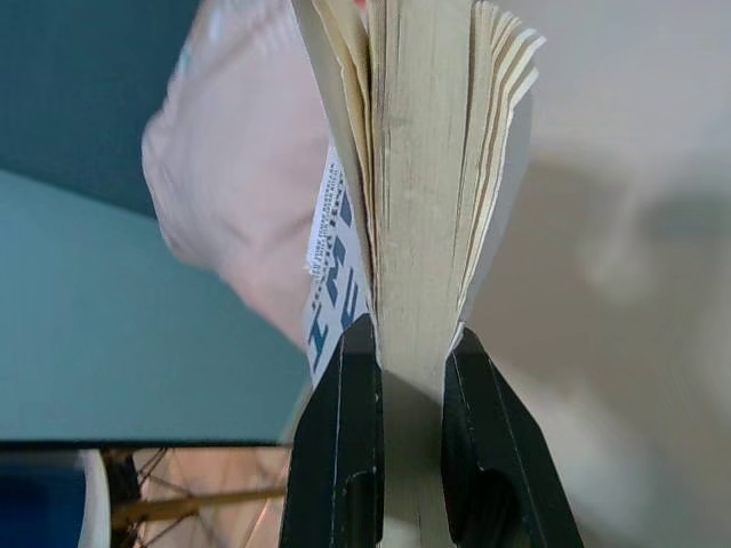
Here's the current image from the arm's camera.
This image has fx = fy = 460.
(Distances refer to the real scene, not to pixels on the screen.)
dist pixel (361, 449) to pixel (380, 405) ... 0.8 centimeters
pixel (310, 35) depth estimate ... 8.1 centimeters
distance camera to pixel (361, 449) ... 6.6 centimeters
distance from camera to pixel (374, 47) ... 7.9 centimeters
